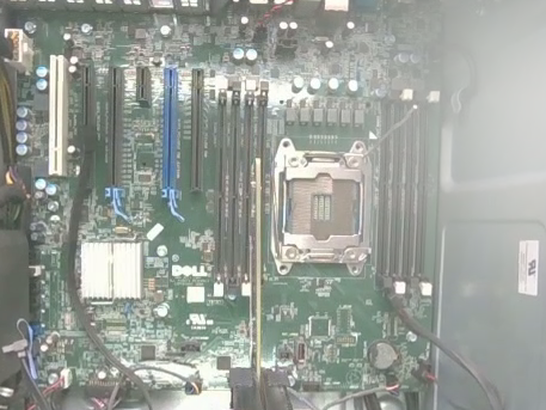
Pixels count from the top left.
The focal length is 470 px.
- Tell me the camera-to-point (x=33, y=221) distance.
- ~0.342 m
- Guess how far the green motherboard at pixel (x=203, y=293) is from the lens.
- ~0.356 m
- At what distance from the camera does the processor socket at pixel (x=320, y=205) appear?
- ~0.366 m
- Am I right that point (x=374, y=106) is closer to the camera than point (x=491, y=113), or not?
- nope
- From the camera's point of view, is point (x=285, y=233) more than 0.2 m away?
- yep
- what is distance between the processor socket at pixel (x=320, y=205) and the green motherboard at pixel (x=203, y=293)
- ~0.113 m
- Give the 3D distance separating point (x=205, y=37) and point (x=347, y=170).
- ~0.147 m
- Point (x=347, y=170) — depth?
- ~0.366 m
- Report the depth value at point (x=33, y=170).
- ~0.342 m
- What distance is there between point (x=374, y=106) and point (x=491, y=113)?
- ~0.086 m
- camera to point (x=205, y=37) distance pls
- ~0.363 m
